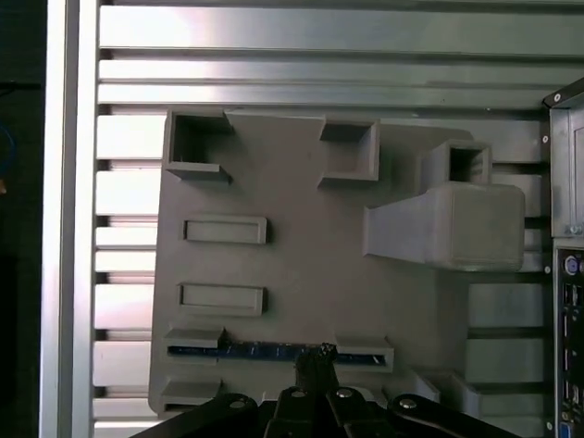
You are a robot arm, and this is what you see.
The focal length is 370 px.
Q1. In this picture, how far from the camera is the grey fixture plate at pixel 302,266 in mm?
A1. 250

Q2. In this picture, how far from the camera is the surface at 205,366 in mm?
A2. 246

Q3. In this picture, how far from the camera is the surface at 250,84 in mm?
A3. 260

Q4. In this picture, how far from the camera is the surface at 371,143 in mm?
A4. 218

Q5. In this picture, how far from the camera is the surface at 467,47 in mm?
A5. 266

Q6. In this picture, how far from the camera is the surface at 144,282 in mm?
A6. 254

Q7. Check whether the distance from the camera to the surface at 323,368 is below 300 millimeters.
A7. yes

